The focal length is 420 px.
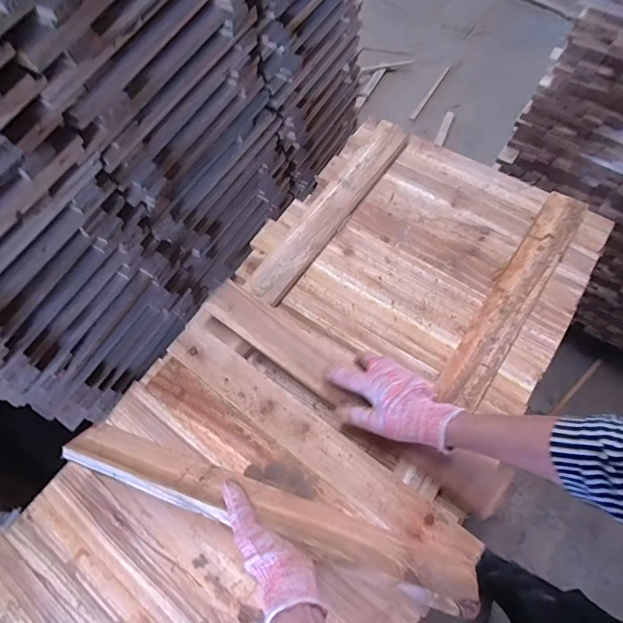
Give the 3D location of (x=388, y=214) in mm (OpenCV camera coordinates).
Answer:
(140, -175, 750)

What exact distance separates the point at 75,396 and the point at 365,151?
3.076 ft

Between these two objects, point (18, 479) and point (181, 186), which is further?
point (18, 479)

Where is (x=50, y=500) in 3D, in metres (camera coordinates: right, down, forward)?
(-0.351, 0.253, 0.557)

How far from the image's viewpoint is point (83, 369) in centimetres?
105.9

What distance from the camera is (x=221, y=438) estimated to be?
0.576 metres

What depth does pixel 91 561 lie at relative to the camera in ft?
1.723

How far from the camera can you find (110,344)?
1.107m

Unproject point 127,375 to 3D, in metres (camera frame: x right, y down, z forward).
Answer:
(-0.556, 0.194, 1.251)

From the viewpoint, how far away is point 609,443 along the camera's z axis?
35.7cm

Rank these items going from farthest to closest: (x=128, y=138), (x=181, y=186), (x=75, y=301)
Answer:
(x=181, y=186)
(x=75, y=301)
(x=128, y=138)

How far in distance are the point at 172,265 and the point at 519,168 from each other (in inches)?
39.96

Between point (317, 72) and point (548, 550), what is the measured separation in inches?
70.38

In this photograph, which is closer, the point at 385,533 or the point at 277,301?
the point at 385,533

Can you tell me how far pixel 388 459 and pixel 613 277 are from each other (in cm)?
114.1

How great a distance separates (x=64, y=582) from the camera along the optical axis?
515 mm

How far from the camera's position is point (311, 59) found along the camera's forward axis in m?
1.284

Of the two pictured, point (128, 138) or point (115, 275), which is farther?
point (115, 275)

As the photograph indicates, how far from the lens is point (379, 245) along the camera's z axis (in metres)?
0.726

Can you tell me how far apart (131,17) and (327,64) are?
0.835 m

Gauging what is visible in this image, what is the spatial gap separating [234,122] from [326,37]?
0.462 m

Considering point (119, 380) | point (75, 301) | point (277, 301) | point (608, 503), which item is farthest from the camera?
point (119, 380)

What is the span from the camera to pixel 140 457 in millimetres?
508
